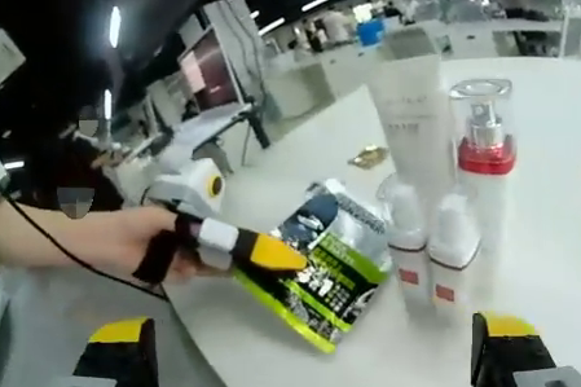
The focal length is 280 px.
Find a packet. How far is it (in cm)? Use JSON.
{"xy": [335, 231], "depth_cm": 26.9}
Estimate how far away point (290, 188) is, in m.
0.50
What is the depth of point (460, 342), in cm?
17.1
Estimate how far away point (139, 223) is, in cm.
24.3
